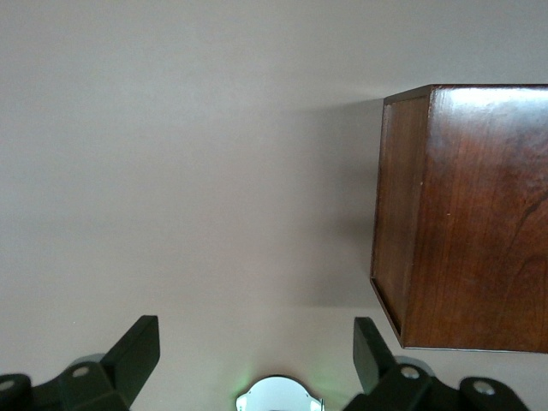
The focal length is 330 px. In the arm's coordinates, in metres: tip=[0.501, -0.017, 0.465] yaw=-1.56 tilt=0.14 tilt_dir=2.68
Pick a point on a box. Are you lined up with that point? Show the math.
Box: pixel (467, 213)
Going straight down, the gripper lands at: (286, 190)
Offset right in the image ≈ 0.229 m
Offset up in the image ≈ 0.002 m
Image right, in the arm's axes = (cos(yaw), sin(yaw)) = (cos(-1.56), sin(-1.56)) = (0.011, -1.000)
Image up, in the arm's axes = (-sin(yaw), cos(yaw)) = (1.000, 0.011)
Move = offset right × image right + offset up × image up = 0.229 × (0.011, -1.000) + 0.002 × (1.000, 0.011) = (0.005, -0.229) m
Target = tip + move = (0.501, -0.017) + (0.005, -0.229) = (0.506, -0.246) m
Length of the move = √(0.005² + (-0.229)²) = 0.229 m
Lined up (within 0.02 m)? 0.229 ≥ 0.02, so no
